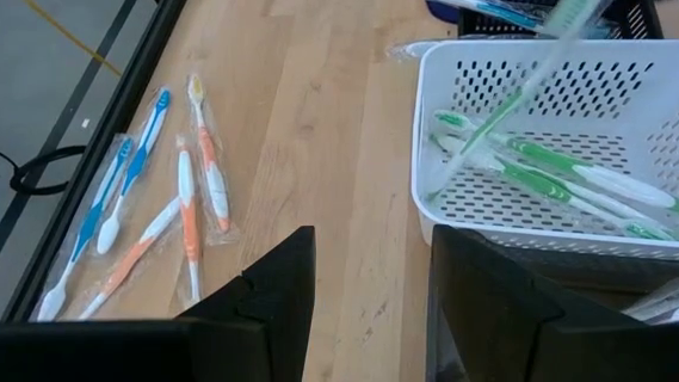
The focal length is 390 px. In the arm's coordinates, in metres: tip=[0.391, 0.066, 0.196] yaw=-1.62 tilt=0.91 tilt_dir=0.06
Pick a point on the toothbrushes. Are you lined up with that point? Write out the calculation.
Toothbrushes: pixel (159, 225)
Where the gripper would land, going straight down: (390, 342)
Error right in the image: about -0.197 m
Error up in the image: about 0.100 m
Image right, in the arm's axes = (cos(yaw), sin(yaw)) = (cos(-1.62), sin(-1.62)) = (-0.049, -0.999)
Image up, in the arm's axes = (-sin(yaw), cos(yaw)) = (0.999, -0.049)
Move = error right * image right + error up * image up = -0.197 * (-0.049, -0.999) + 0.100 * (0.999, -0.049) = (0.110, 0.192) m
Target = tip + move = (0.391, 0.066) + (0.110, 0.192) = (0.501, 0.258) m
Distance to move = sqrt(0.110^2 + 0.192^2) = 0.221 m
Lined up (within 0.02 m)? 0.221 >= 0.02, so no
